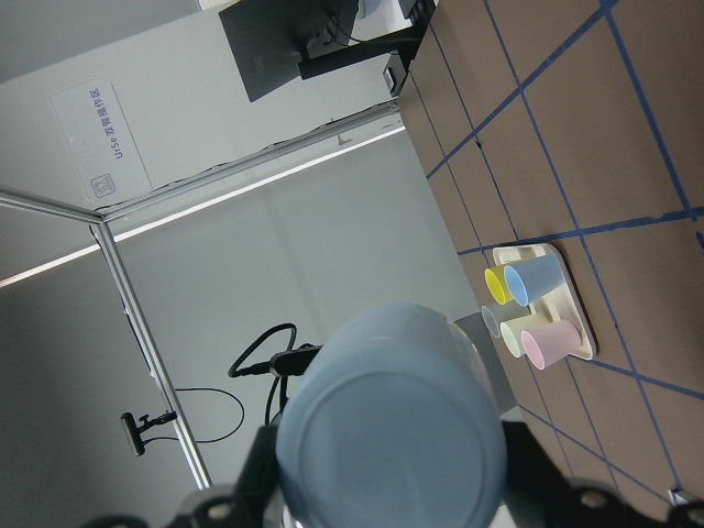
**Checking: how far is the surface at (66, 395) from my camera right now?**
That's 251 centimetres.

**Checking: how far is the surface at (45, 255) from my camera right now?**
That's 250 centimetres.

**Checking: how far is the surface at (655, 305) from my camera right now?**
That's 67 centimetres.

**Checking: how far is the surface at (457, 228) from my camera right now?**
That's 139 centimetres.

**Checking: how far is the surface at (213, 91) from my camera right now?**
That's 258 centimetres.

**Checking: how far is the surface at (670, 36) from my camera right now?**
That's 48 centimetres.

